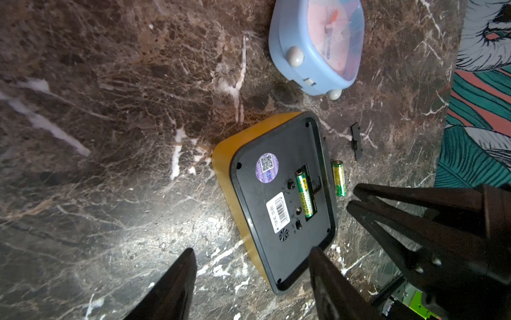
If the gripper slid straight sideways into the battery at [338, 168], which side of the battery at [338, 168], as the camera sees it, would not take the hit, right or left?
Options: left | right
right
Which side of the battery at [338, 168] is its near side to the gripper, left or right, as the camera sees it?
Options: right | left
left
